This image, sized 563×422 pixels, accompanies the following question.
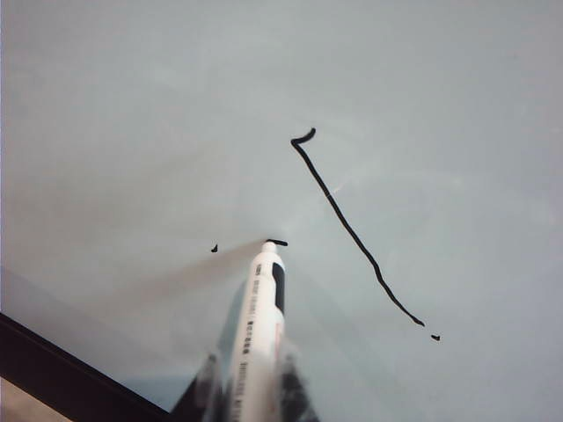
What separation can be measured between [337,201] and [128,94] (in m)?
0.11

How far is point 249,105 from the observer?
0.16 meters

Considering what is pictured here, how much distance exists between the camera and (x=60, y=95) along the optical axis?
7.76 inches

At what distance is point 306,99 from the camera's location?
0.504ft

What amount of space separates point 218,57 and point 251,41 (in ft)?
0.05

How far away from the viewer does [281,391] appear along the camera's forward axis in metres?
0.08

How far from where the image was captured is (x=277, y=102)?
0.518 ft

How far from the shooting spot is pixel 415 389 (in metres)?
0.19

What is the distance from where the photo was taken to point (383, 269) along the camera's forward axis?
0.559 ft

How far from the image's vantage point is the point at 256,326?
117 mm

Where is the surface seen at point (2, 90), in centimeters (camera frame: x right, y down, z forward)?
(-14.9, -6.2, 20.9)

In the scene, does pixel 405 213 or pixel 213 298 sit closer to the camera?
pixel 405 213

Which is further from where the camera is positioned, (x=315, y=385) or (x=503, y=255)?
(x=315, y=385)

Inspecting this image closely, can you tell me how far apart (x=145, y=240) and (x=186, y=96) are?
86 mm

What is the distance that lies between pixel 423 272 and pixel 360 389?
0.08m

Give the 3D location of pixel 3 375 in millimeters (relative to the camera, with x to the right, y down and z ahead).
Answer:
(-218, 128, 306)

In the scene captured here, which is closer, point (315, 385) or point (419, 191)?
point (419, 191)
